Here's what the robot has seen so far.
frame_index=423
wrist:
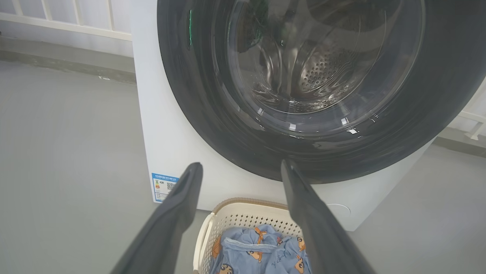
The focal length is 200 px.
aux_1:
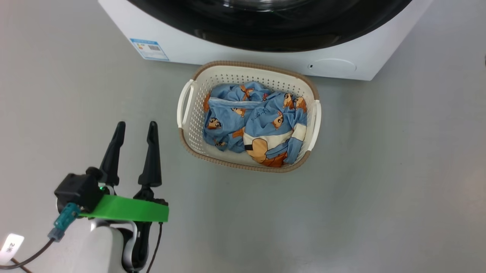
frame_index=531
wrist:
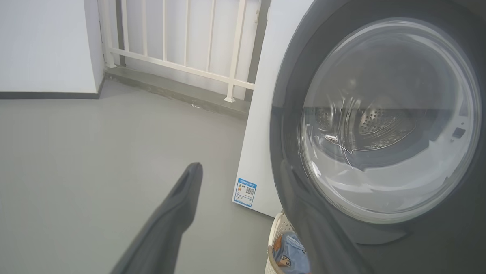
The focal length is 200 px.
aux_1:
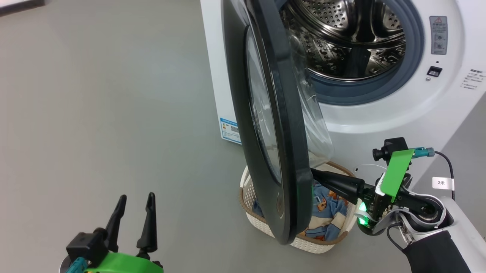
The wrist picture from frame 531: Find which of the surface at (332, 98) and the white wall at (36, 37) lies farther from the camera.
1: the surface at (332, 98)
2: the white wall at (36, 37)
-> 2
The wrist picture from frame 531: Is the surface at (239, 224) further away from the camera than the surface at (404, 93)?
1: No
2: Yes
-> 2
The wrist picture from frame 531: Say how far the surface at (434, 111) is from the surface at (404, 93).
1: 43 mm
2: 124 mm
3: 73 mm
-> 3
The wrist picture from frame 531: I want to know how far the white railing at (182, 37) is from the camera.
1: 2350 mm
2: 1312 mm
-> 2
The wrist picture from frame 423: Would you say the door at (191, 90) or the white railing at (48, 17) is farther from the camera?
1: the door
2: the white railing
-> 2
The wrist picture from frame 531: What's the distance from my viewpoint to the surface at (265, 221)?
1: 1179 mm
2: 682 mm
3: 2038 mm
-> 2
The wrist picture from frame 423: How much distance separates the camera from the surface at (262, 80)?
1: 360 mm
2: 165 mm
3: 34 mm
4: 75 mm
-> 1
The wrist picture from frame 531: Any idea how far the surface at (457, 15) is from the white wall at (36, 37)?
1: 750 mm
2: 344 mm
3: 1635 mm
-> 3
